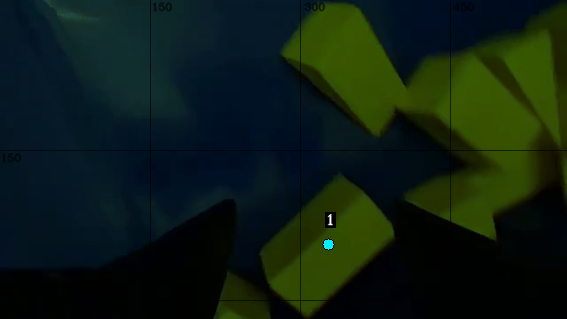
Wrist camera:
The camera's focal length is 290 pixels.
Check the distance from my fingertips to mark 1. The gap is 1.1 in.
